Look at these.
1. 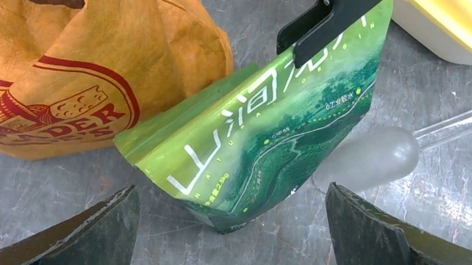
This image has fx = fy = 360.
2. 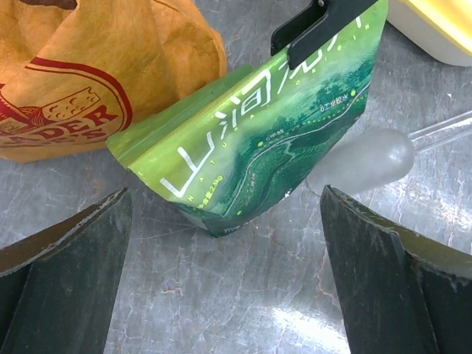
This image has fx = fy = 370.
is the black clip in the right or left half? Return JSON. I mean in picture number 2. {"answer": "right"}
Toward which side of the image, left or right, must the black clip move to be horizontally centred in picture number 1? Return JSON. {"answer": "left"}
